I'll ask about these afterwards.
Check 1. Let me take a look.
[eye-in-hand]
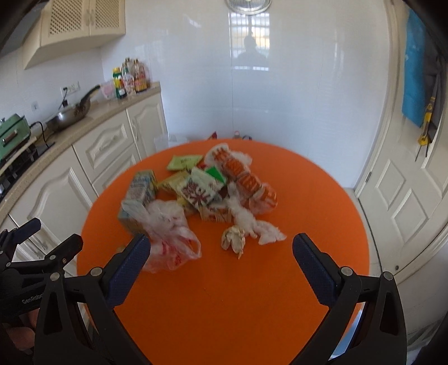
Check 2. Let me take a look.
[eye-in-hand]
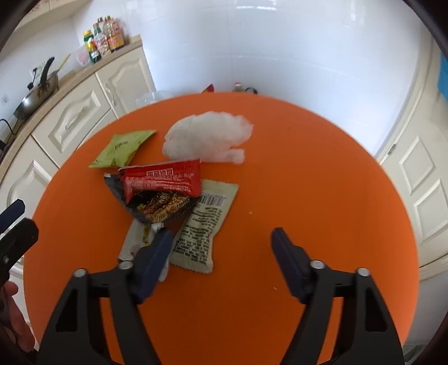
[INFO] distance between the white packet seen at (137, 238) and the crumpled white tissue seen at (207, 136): 10 cm
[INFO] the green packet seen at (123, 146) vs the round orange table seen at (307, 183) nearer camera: the round orange table
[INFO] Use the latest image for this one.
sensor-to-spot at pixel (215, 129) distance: 14 cm
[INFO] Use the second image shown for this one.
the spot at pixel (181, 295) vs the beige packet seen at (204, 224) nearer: the spot at pixel (181, 295)
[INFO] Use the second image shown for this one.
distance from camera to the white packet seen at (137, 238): 13 cm
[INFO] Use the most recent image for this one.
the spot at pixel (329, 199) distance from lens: 13 cm
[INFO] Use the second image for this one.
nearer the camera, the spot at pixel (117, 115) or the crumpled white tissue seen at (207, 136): the crumpled white tissue seen at (207, 136)
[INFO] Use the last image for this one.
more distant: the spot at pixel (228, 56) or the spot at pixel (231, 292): the spot at pixel (228, 56)
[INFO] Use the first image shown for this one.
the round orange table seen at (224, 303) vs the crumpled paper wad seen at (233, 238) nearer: the round orange table
